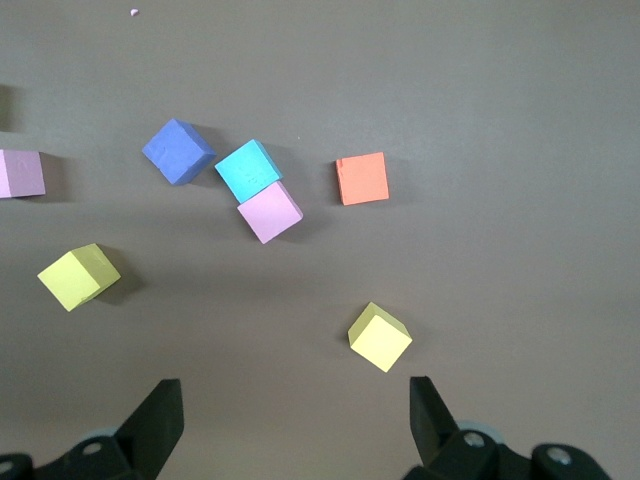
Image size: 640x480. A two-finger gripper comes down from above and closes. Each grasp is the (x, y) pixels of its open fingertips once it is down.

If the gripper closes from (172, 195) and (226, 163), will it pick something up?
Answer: No

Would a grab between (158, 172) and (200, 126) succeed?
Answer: Yes

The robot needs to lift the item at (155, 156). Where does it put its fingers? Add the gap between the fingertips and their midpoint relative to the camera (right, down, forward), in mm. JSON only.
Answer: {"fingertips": [[157, 173], [205, 130]], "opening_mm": 88, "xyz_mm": [-189, -120, 518]}

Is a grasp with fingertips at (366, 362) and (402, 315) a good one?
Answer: Yes

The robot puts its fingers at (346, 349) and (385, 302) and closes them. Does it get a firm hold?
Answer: Yes

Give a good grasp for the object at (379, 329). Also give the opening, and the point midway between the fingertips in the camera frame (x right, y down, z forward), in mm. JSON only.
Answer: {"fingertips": [[361, 359], [400, 312]], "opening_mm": 89, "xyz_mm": [84, 137, 558]}

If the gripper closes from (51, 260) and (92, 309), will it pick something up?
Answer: Yes

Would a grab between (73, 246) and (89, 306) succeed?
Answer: Yes

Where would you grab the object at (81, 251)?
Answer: [[61, 254], [106, 298]]

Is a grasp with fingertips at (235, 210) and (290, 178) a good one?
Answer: Yes

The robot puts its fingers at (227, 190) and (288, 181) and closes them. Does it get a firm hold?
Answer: Yes

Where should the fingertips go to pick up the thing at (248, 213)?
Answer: [[234, 209], [288, 174]]

